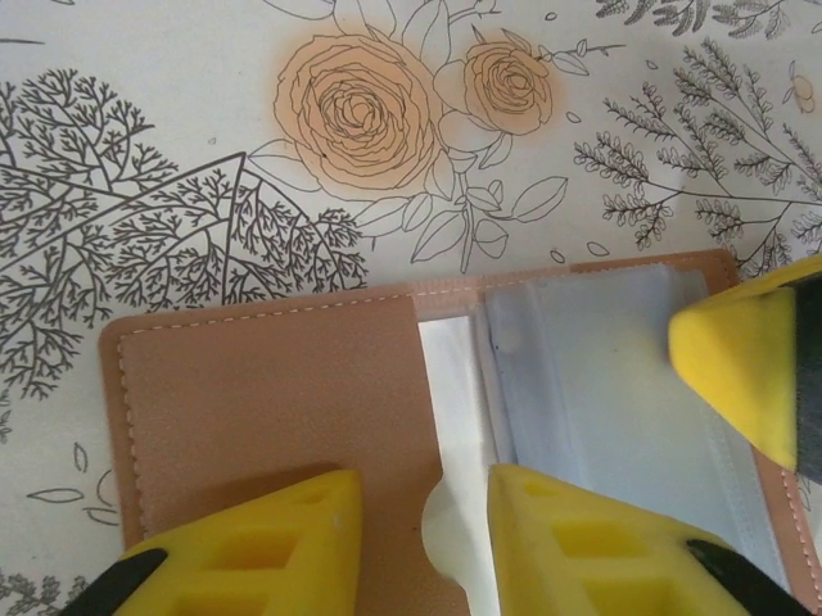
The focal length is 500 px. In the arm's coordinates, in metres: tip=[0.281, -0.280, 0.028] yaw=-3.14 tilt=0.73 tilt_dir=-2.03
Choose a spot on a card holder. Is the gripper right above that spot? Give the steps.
Card holder: pixel (249, 398)
Where the gripper would land: (406, 484)
Error right in the image ≈ -0.032 m
Error up in the image ≈ 0.017 m
Image right, in the arm's axes = (cos(yaw), sin(yaw)) = (cos(-3.14), sin(-3.14)) = (-1.000, -0.002)
Image up, in the arm's axes = (-sin(yaw), cos(yaw)) = (0.002, -1.000)
Move = error right × image right + error up × image up = -0.032 × (-1.000, -0.002) + 0.017 × (0.002, -1.000) = (0.032, -0.017) m
Target = tip + move = (0.281, -0.280) + (0.032, -0.017) = (0.313, -0.297) m
Length of the move = √(0.032² + (-0.017)²) = 0.036 m
Lined up (within 0.02 m)? 0.036 ≥ 0.02, so no
